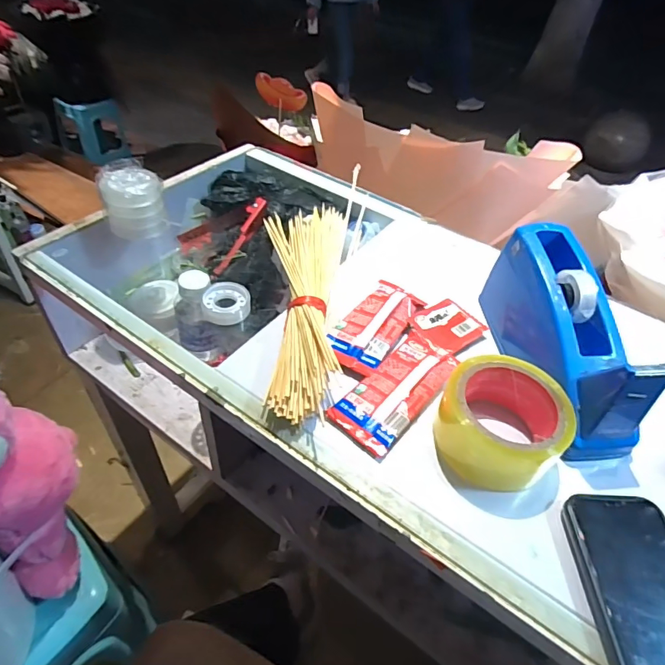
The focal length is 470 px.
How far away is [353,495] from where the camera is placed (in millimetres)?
371

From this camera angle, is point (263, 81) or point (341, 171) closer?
point (341, 171)

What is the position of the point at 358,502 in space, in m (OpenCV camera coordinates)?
(0.020, 0.133, 0.368)

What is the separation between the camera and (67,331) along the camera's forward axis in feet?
2.08

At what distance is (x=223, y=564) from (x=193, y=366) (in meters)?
0.76

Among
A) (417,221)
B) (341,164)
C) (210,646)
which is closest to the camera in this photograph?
(210,646)

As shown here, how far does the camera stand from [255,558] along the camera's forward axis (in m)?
1.02

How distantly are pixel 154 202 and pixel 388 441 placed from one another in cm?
39.7

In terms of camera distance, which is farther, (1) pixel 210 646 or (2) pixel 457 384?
(1) pixel 210 646

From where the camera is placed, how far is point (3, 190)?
1.74 m

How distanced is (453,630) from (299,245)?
1.433 ft

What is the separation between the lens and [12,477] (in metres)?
0.44

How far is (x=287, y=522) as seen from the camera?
0.52 metres

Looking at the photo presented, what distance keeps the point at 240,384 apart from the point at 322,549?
20.9 cm

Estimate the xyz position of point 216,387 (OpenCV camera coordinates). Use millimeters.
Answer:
(-107, 51, 431)

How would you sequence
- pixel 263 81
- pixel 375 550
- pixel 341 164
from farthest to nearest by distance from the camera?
pixel 263 81 > pixel 341 164 > pixel 375 550

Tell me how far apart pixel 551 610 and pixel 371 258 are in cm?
39.6

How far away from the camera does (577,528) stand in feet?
1.15

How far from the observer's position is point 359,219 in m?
0.64

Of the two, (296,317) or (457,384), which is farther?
(296,317)

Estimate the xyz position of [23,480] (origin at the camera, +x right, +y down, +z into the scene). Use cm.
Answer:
(-29.6, 14.2, 44.8)

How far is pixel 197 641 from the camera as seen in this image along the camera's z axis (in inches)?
17.17

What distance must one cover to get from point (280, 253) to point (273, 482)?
266 millimetres
